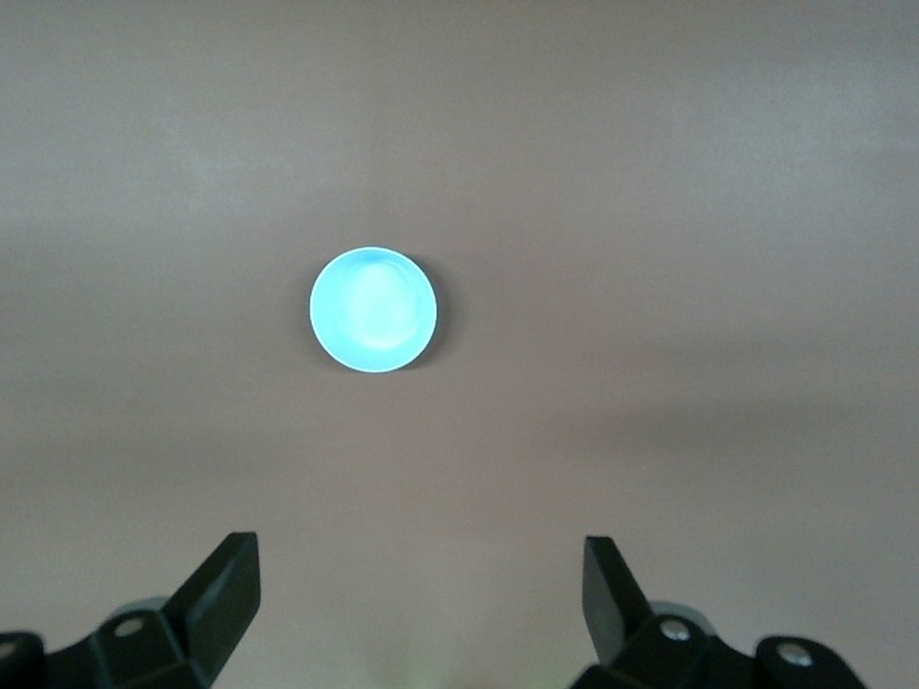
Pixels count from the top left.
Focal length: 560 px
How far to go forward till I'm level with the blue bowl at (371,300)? 40.8 centimetres.
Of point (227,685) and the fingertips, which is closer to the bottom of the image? Point (227,685).
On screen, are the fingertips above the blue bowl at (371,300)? No.
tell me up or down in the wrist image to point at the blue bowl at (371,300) Up.
